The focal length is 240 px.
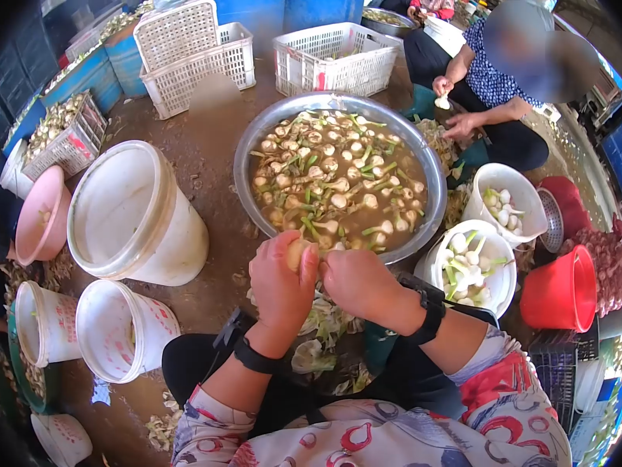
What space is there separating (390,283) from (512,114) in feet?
3.124

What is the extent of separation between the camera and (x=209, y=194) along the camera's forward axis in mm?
791

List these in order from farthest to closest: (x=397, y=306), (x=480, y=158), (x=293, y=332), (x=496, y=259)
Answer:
1. (x=480, y=158)
2. (x=496, y=259)
3. (x=293, y=332)
4. (x=397, y=306)

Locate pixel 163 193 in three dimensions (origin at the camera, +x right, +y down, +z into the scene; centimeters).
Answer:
(-27.7, -7.6, 38.5)

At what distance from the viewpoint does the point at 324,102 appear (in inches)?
32.14

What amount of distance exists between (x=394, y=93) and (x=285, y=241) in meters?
1.197

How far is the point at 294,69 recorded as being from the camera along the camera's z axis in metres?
0.830

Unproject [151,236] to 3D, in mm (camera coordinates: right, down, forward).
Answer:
(-298, 4, 378)

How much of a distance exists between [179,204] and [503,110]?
1.159 meters

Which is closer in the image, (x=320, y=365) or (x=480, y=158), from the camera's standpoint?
(x=320, y=365)

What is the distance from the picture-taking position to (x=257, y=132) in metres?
0.731

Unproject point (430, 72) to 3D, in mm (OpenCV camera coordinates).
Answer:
(480, -658, 724)

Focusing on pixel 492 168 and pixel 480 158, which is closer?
pixel 492 168

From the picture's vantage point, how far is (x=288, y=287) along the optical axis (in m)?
0.253

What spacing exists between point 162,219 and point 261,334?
0.988ft

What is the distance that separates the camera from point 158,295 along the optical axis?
66.3 centimetres

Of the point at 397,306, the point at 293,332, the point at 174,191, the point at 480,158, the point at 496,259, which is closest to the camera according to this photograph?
the point at 397,306

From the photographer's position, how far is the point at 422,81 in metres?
0.793

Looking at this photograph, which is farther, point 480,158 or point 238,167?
point 480,158

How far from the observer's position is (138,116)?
96.9cm

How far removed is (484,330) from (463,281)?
0.338 metres

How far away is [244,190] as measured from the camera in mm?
625

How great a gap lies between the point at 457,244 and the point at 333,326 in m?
0.426
